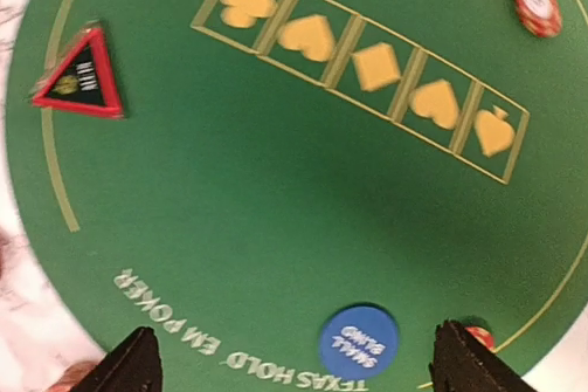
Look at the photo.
Which edge of the image, left or right, should be trimmed inward to remove the triangular button located at <78, 86> while keeping the blue button located at <359, 339>?
=> Left.
The arm sets a ruler down so it separates the blue button located at <359, 339> from the triangular button located at <78, 86>. Which side of the ruler is the blue button located at <359, 339> on in the image, left or right?
=> Right.
